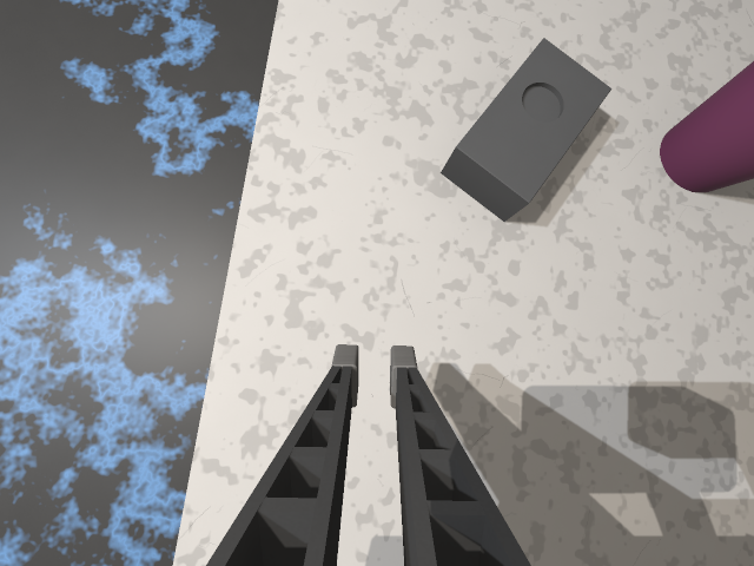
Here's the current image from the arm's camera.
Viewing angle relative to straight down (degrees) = 11
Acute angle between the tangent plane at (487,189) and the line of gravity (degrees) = 0
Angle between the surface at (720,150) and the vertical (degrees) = 7
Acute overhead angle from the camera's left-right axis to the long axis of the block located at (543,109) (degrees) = 52
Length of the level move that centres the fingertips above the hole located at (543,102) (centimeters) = 16.8
